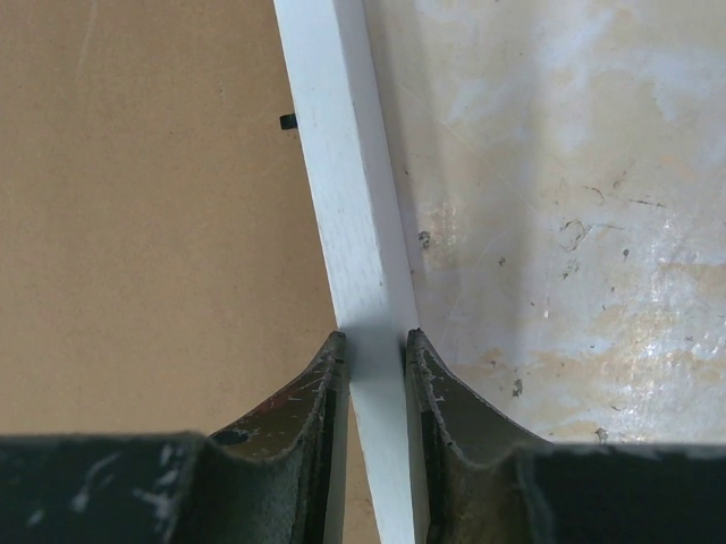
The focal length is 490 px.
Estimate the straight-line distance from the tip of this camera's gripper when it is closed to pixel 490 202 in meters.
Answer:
0.055

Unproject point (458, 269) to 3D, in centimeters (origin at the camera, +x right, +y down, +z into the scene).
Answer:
(3.1, -0.1, 15.6)

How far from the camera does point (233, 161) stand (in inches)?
6.55

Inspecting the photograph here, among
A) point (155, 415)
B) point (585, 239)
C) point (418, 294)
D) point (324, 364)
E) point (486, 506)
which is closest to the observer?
point (486, 506)

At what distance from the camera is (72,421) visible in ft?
0.700

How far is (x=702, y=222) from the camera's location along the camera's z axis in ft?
0.427

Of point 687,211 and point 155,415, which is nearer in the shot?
point 687,211

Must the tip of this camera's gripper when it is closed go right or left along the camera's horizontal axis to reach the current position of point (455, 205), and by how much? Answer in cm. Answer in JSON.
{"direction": "right", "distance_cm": 2.3}

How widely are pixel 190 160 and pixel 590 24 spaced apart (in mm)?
132

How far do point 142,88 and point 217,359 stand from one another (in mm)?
98

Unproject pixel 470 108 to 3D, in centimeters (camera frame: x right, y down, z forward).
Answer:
(3.3, -4.9, 14.6)

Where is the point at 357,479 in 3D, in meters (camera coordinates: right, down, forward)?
(-0.002, 0.075, 0.177)

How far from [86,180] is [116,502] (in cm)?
18.4

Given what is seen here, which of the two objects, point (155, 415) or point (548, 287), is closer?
point (548, 287)

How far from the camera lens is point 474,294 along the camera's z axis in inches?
6.12

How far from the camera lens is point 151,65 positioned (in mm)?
169

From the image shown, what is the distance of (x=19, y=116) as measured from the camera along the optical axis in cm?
18.8

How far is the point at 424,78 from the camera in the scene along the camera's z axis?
14.9 centimetres

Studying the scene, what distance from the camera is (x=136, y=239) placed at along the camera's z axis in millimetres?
185

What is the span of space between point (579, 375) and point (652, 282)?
0.117 ft

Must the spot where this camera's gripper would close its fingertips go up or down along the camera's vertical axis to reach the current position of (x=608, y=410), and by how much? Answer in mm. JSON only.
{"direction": "down", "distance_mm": 22}

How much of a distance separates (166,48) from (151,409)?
0.133 metres

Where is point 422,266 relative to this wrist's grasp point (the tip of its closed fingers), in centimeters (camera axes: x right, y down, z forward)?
(1.4, -2.3, 1.1)

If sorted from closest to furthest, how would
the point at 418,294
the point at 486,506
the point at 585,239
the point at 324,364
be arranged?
the point at 486,506
the point at 324,364
the point at 585,239
the point at 418,294

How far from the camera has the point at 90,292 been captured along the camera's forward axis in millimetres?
196

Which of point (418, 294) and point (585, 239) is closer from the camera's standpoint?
point (585, 239)

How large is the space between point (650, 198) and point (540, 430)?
0.260 ft
